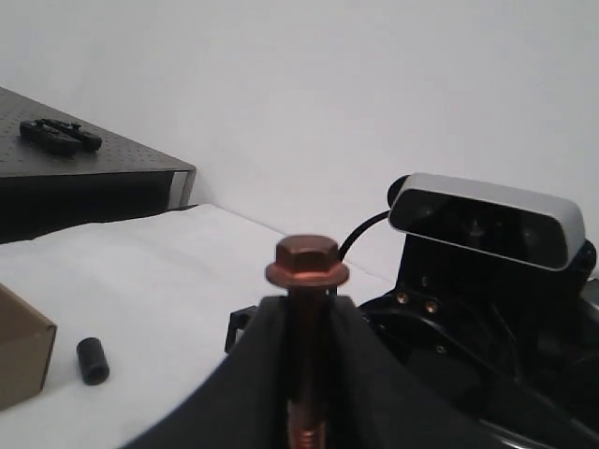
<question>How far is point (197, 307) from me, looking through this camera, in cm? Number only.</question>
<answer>48.2</answer>
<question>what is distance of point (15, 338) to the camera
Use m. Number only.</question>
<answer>0.307</answer>
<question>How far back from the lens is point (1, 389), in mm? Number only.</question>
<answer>275</answer>
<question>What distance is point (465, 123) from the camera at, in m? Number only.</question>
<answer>0.705</answer>
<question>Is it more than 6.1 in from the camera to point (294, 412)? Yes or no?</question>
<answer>no</answer>
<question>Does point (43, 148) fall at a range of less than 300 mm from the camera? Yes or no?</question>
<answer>no</answer>
